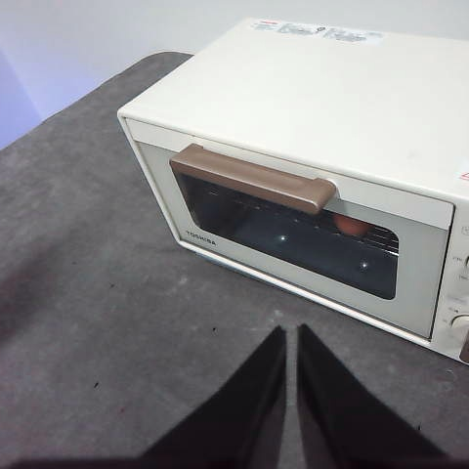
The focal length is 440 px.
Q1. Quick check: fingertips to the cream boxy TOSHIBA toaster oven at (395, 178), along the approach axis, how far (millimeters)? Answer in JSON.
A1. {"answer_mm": 172}

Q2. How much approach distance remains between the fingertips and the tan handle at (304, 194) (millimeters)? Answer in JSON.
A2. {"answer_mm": 189}

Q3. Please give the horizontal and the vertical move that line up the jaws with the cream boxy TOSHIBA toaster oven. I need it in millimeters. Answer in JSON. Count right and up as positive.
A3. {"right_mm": 67, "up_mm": 3}

